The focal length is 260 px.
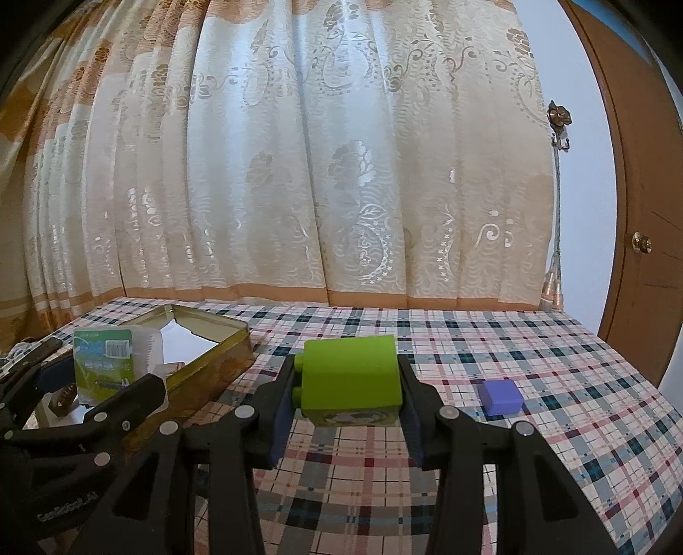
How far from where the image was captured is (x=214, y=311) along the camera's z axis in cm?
48.4

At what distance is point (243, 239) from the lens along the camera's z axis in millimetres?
497

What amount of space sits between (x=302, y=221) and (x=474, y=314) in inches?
14.25

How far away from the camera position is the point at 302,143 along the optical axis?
0.403 metres

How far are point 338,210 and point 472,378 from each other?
13.39 inches

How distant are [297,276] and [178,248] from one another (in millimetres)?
289

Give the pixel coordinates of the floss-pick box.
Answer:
(105, 361)

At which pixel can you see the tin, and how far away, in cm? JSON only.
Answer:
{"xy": [231, 363], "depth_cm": 27.4}

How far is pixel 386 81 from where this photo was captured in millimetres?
359

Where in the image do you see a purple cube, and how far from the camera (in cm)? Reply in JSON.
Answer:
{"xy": [500, 397], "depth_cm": 21.3}

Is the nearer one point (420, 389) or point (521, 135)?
point (420, 389)

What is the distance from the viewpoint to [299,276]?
49.7 centimetres

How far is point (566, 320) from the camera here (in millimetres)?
403

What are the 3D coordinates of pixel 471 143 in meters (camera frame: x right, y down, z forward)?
(0.216, -0.257, 0.357)

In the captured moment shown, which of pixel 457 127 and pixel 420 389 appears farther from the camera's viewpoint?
pixel 457 127

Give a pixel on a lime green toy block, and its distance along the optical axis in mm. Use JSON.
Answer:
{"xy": [350, 374], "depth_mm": 97}

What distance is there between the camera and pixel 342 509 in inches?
5.36

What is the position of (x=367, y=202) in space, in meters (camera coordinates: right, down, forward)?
(0.039, -0.155, 0.427)

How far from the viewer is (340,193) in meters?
0.432

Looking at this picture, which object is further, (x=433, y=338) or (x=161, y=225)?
(x=161, y=225)

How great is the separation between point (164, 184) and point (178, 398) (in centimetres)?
47.7
